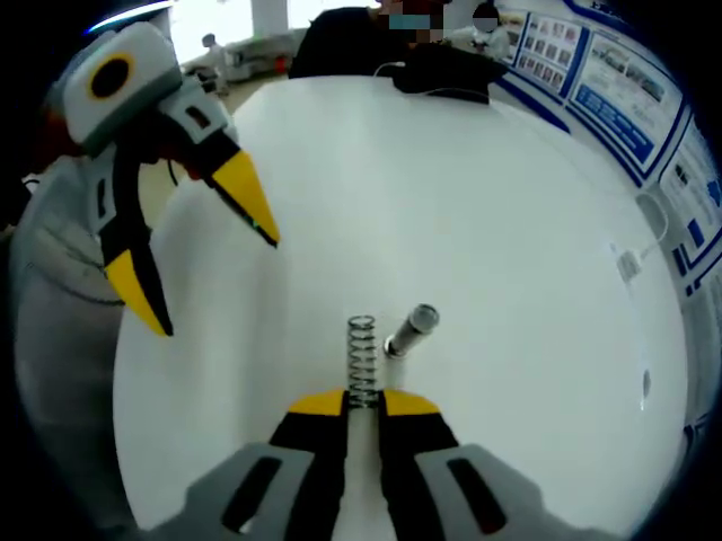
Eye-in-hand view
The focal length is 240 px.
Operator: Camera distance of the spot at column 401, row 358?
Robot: That's 136 mm.
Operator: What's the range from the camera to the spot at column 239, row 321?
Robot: About 140 mm.
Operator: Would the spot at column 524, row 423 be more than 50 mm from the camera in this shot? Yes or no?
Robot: yes
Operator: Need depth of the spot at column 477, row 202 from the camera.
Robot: Roughly 205 mm.
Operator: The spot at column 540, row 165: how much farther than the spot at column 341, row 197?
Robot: 78 mm, approximately.
